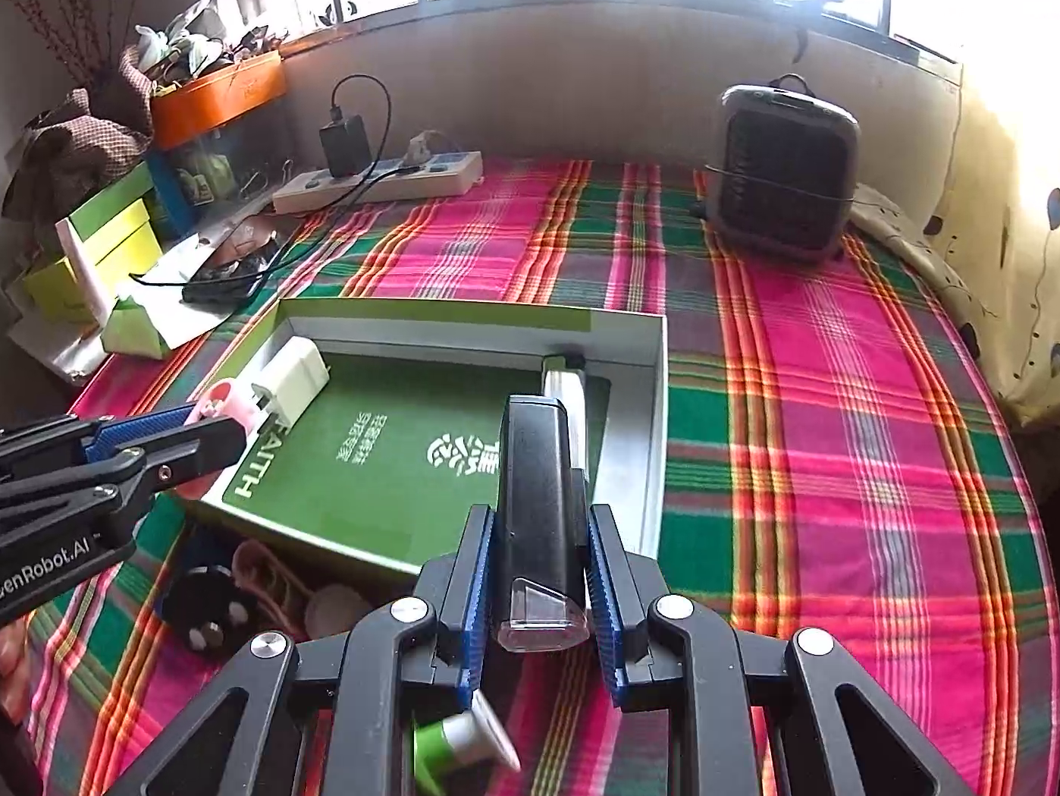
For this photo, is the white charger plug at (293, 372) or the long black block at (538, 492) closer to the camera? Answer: It looks like the long black block is nearer.
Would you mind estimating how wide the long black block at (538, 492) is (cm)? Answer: Close to 2.2 centimeters.
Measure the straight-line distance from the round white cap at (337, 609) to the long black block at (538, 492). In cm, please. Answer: It comes to 10.2 centimeters.
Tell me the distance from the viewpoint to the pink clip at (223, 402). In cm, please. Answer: I'd estimate 15.1 centimeters.
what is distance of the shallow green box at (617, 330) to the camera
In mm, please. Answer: Depth: 235 millimeters.
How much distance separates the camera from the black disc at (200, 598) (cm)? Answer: The camera is 14.5 centimeters from the black disc at (200, 598).
